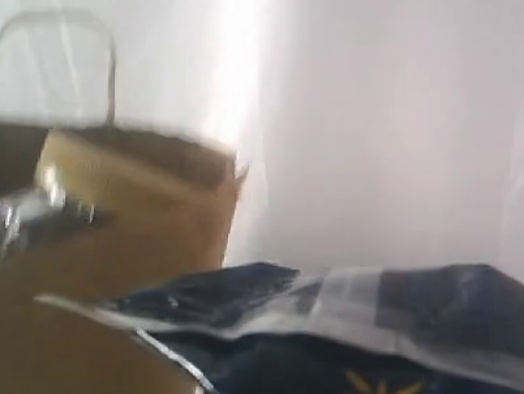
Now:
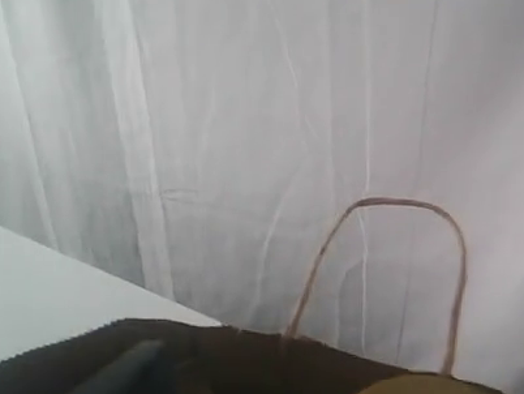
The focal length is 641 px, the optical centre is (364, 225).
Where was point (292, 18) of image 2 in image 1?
out of view
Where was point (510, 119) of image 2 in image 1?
out of view
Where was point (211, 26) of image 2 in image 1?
out of view
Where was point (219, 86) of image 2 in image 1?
out of view
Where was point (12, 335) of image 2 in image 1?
out of view
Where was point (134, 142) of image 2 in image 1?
out of view
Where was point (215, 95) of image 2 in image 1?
out of view
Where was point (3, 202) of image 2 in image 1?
out of view
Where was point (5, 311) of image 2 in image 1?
out of view
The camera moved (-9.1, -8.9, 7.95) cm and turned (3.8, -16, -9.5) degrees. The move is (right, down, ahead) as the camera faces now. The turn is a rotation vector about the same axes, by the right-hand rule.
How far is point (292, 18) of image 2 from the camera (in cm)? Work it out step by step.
Match in image 1: out of view, so can't triangulate
Depth by eye ≈ 55.7 cm
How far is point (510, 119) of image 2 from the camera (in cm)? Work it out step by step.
Match in image 1: out of view, so can't triangulate
Depth by eye ≈ 48.7 cm
